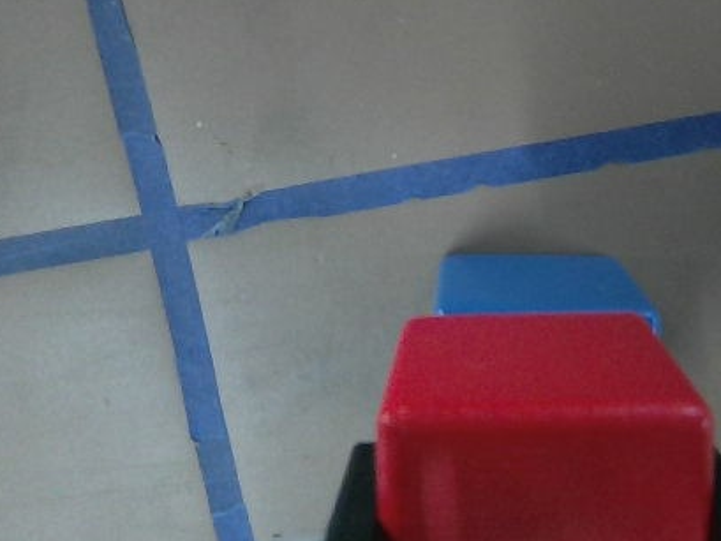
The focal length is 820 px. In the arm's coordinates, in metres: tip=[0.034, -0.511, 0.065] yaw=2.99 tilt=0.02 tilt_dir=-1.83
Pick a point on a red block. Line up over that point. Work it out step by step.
Red block: pixel (547, 439)
Where the gripper would land: (531, 483)
Error right in the picture ≈ -0.001 m
Error up in the picture ≈ 0.026 m
Picture right, in the arm's axes = (cos(yaw), sin(yaw)) = (cos(2.99), sin(2.99)) = (-0.989, 0.151)
Picture up, in the arm's axes = (-sin(yaw), cos(yaw)) = (-0.151, -0.989)
Move = error right × picture right + error up × picture up = -0.001 × (-0.989, 0.151) + 0.026 × (-0.151, -0.989) = (-0.003, -0.026) m
Target = tip + move = (0.034, -0.511) + (-0.003, -0.026) = (0.031, -0.537) m
Distance to move = √((-0.003)² + (-0.026)²) = 0.026 m
Already lined up (within 0.02 m)? 0.026 ≥ 0.02, so no
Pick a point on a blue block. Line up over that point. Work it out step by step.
Blue block: pixel (480, 284)
Where the gripper would land: (531, 483)
Error right in the picture ≈ -0.010 m
Error up in the picture ≈ 0.031 m
Picture right, in the arm's axes = (cos(yaw), sin(yaw)) = (cos(2.99), sin(2.99)) = (-0.989, 0.151)
Picture up, in the arm's axes = (-sin(yaw), cos(yaw)) = (-0.151, -0.989)
Move = error right × picture right + error up × picture up = -0.010 × (-0.989, 0.151) + 0.031 × (-0.151, -0.989) = (0.005, -0.032) m
Target = tip + move = (0.034, -0.511) + (0.005, -0.032) = (0.039, -0.543) m
Distance to move = √(0.005² + (-0.032)²) = 0.032 m
Already lined up (within 0.02 m)? 0.032 ≥ 0.02, so no
